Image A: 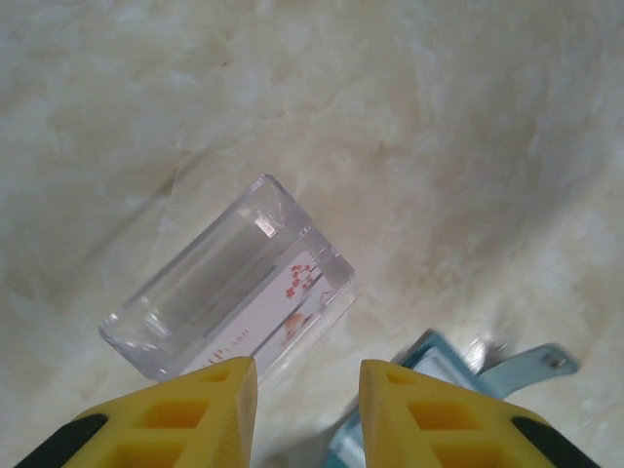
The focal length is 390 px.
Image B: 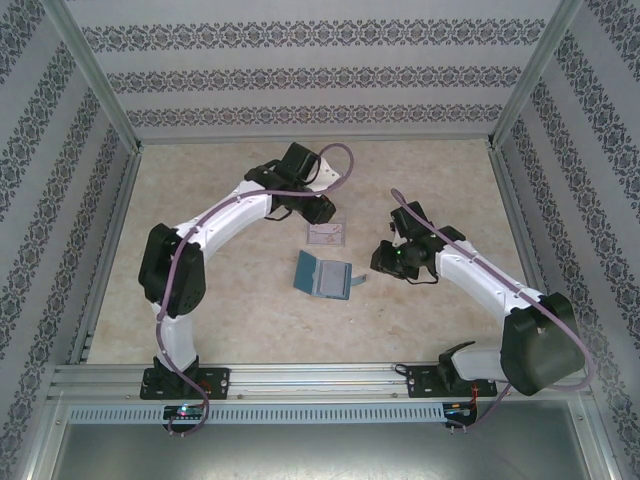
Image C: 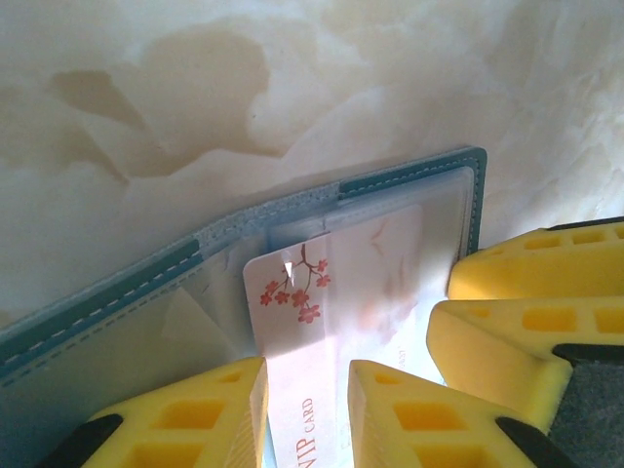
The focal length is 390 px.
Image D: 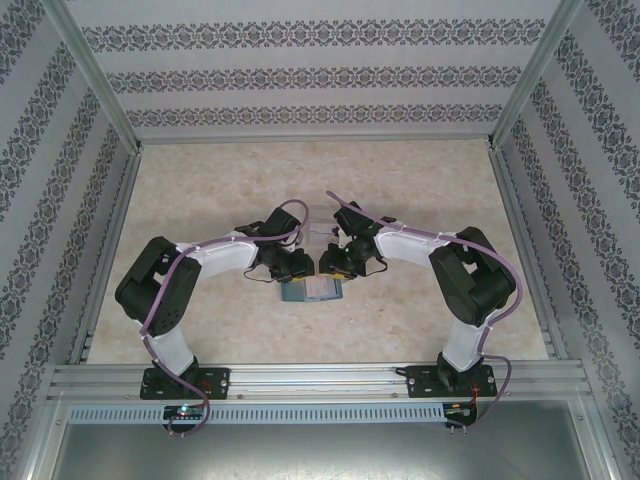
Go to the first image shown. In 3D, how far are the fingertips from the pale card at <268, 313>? Around 10.8 centimeters, I'd say.
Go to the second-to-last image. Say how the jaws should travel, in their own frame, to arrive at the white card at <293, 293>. 0.4 centimeters to the left, 1.8 centimeters up and 1.0 centimeters forward to get there.
